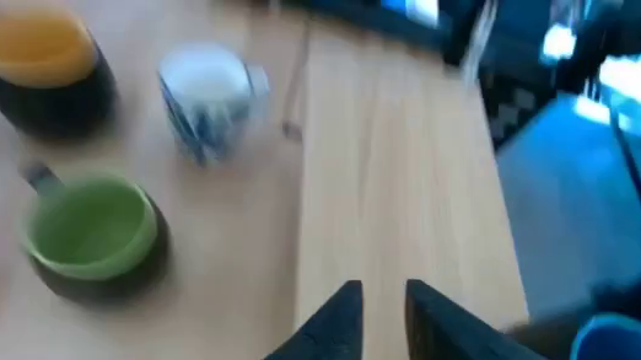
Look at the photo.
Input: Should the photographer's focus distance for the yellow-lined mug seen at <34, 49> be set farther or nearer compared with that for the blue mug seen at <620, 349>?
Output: Farther.
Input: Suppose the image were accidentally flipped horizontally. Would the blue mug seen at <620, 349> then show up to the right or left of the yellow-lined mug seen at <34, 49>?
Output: Left.
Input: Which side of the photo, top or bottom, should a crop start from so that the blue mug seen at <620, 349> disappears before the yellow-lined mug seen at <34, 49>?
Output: Bottom.
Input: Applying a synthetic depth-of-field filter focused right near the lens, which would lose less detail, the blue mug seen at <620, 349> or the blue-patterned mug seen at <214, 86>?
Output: The blue mug.
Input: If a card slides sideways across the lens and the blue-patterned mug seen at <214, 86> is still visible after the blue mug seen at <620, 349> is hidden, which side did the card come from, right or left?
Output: Right.
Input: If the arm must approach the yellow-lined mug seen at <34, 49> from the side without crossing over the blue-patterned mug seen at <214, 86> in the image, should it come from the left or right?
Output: Left.
